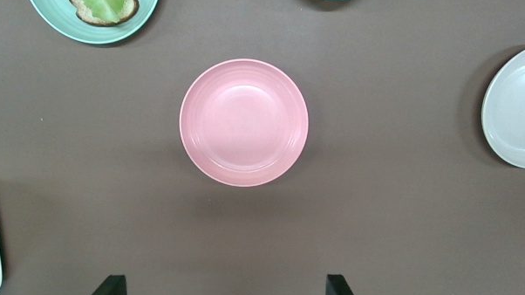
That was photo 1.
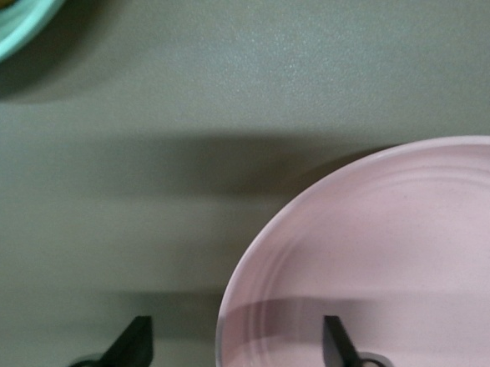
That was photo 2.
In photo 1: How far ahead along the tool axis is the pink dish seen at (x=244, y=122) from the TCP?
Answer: About 384 mm
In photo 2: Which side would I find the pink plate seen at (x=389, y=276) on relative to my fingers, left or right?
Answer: Right
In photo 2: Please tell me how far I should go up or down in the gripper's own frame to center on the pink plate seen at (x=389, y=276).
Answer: Up by 29 mm
